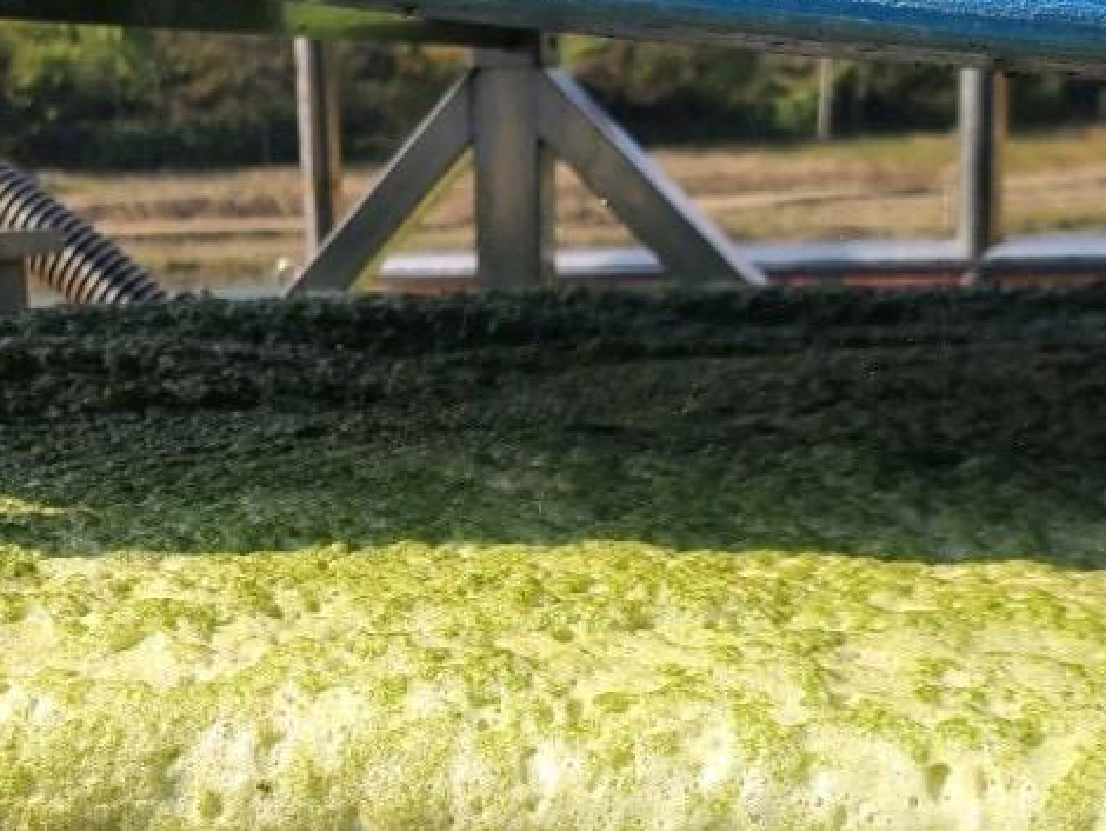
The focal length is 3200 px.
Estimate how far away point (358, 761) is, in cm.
163.2
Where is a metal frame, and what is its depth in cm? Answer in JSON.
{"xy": [518, 182], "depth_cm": 338.7}
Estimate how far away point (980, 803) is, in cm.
157.5
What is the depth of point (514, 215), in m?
3.393
